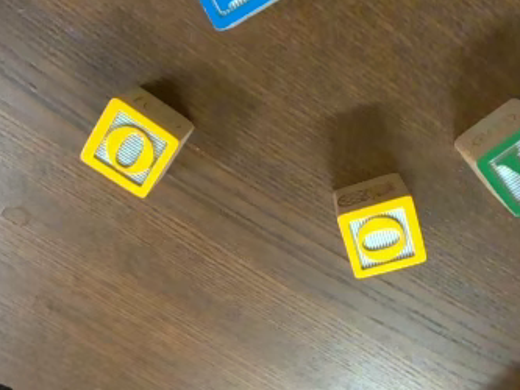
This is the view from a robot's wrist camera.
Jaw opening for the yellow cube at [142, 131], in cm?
3.1 centimetres.
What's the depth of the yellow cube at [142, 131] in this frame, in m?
0.194 metres.
